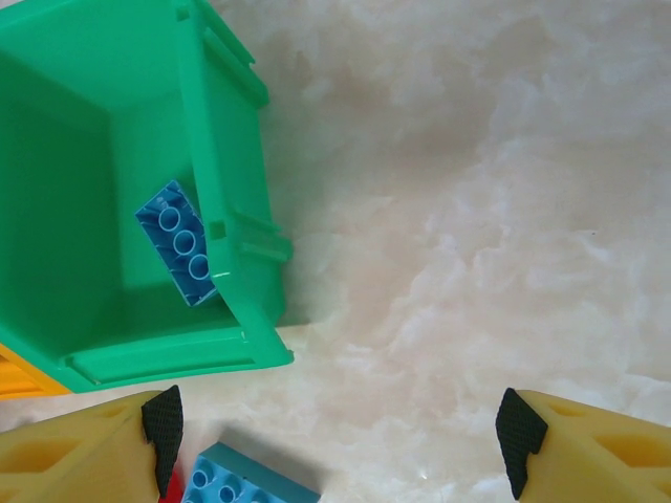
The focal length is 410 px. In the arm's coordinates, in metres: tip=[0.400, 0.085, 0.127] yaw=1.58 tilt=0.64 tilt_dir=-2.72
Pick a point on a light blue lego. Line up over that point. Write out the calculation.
Light blue lego: at (169, 219)
Going straight down, the gripper lands at: (403, 356)
Offset right in the image ≈ -0.120 m
Offset up in the image ≈ 0.071 m
Image right, in the arm's axes = (cos(yaw), sin(yaw)) = (cos(1.58), sin(1.58)) = (-0.009, 1.000)
Image up, in the arm's axes = (-sin(yaw), cos(yaw)) = (-1.000, -0.009)
Move = offset right × image right + offset up × image up = -0.120 × (-0.009, 1.000) + 0.071 × (-1.000, -0.009) = (-0.070, -0.121) m
Goal = tip + move = (0.400, 0.085) + (-0.070, -0.121) = (0.330, -0.036) m
Length of the move = √((-0.070)² + (-0.121)²) = 0.140 m
Already lined up (within 0.02 m)? 0.140 ≥ 0.02, so no
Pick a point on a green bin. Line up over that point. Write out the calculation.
Green bin: at (129, 96)
Going straight down, the gripper lands at: (403, 356)
Offset right in the image ≈ -0.161 m
Offset up in the image ≈ 0.151 m
Image right, in the arm's axes = (cos(yaw), sin(yaw)) = (cos(1.58), sin(1.58)) = (-0.009, 1.000)
Image up, in the arm's axes = (-sin(yaw), cos(yaw)) = (-1.000, -0.009)
Move = offset right × image right + offset up × image up = -0.161 × (-0.009, 1.000) + 0.151 × (-1.000, -0.009) = (-0.150, -0.162) m
Goal = tip + move = (0.400, 0.085) + (-0.150, -0.162) = (0.250, -0.077) m
Length of the move = √((-0.150)² + (-0.162)²) = 0.221 m
Already lined up (within 0.02 m)? 0.221 ≥ 0.02, so no
